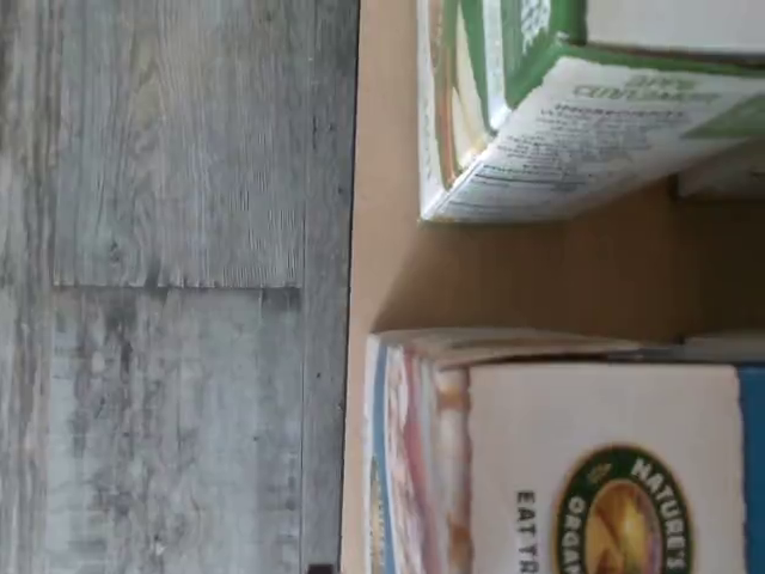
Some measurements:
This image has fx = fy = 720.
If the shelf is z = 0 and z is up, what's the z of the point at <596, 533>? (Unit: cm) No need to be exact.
Approximately 20 cm.
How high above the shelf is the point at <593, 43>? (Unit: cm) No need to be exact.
Approximately 20 cm.
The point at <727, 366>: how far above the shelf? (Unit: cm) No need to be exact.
Approximately 20 cm.
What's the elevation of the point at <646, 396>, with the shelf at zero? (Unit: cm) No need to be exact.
Approximately 20 cm.
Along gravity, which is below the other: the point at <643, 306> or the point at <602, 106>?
The point at <643, 306>.
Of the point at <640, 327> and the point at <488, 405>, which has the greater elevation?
The point at <488, 405>.
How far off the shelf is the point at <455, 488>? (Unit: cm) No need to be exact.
Approximately 20 cm.
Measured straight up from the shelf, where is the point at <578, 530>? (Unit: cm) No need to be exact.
Approximately 20 cm.
